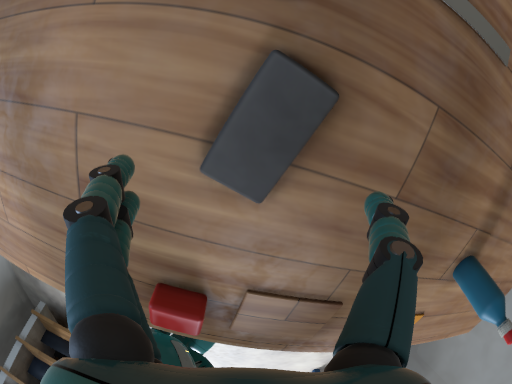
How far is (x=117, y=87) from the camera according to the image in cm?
19.0

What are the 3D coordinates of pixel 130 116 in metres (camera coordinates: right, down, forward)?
(-0.124, -0.075, 0.205)

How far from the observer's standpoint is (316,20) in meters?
0.165

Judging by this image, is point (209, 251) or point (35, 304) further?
point (35, 304)

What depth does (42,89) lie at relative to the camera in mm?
181

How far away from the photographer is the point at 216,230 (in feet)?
0.883

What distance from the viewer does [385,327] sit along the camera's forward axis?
4.8 cm

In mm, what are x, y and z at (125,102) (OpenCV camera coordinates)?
(-128, -88, 198)

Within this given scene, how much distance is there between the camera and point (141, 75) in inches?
7.36

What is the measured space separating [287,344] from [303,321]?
11.0 cm

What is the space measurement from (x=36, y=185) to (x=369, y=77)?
0.439 m

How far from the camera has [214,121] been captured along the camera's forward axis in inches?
8.29

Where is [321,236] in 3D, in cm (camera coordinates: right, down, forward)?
(7.8, 5.3, 27.4)

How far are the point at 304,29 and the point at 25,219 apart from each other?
489 millimetres

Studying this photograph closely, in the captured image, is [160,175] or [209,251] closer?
[160,175]

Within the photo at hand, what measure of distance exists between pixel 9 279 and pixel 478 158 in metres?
3.550

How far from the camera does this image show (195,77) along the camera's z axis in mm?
191

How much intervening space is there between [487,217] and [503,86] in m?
0.220

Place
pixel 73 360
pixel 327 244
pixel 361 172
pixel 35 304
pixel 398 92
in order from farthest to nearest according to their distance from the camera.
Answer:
pixel 35 304
pixel 327 244
pixel 361 172
pixel 398 92
pixel 73 360

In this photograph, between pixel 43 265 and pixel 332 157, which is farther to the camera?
pixel 43 265

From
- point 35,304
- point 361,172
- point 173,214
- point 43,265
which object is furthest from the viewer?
point 35,304

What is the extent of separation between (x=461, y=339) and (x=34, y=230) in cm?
316.5

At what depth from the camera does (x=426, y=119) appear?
0.203 m
